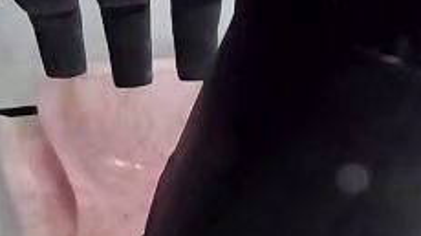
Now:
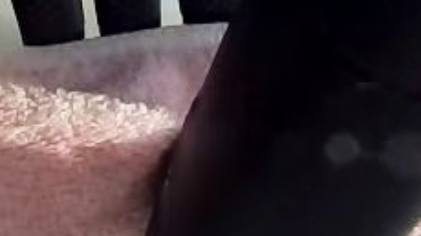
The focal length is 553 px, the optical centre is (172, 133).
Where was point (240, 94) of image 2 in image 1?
on the gripper
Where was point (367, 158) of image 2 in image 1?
on the gripper
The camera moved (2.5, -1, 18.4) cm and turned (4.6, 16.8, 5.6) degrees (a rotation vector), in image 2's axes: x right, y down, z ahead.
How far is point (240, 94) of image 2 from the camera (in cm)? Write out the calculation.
Same point in image 1: it moves with the camera, so can't triangulate
Depth by eye ≈ 6.8 cm
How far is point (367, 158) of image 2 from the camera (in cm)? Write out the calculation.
Same point in image 1: it moves with the camera, so can't triangulate
Depth by eye ≈ 6.2 cm
